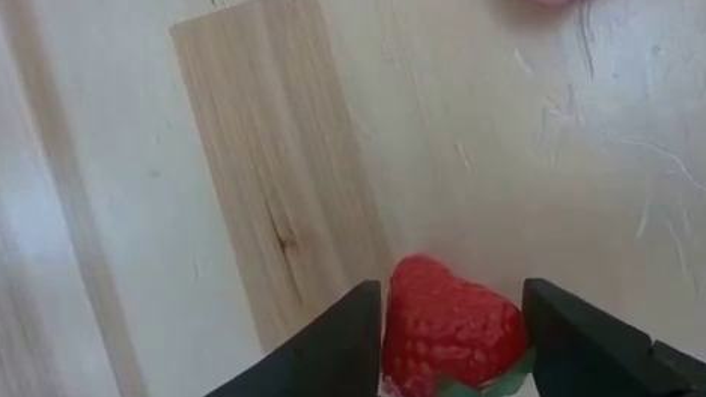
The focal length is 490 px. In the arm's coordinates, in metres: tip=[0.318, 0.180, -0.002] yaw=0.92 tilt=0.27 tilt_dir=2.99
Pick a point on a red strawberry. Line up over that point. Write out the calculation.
Red strawberry: pixel (449, 339)
Spot straight below the gripper: (454, 296)
Offset right in the picture ~ -0.001 m
Offset up in the picture ~ -0.004 m
Picture right, in the arm's axes = (cos(yaw), sin(yaw)) = (cos(0.92), sin(0.92)) = (0.606, 0.796)
Picture up, in the arm's axes = (-sin(yaw), cos(yaw)) = (-0.796, 0.606)
Move = offset right * picture right + offset up * picture up = -0.001 * (0.606, 0.796) + (-0.004) * (-0.796, 0.606) = (0.003, -0.003) m
Goal = tip + move = (0.318, 0.180) + (0.003, -0.003) = (0.321, 0.177) m
Length of the move = sqrt(0.003**2 + (-0.003)**2) = 0.004 m
Lined up before the move (within 0.02 m)? 0.004 < 0.02, so yes
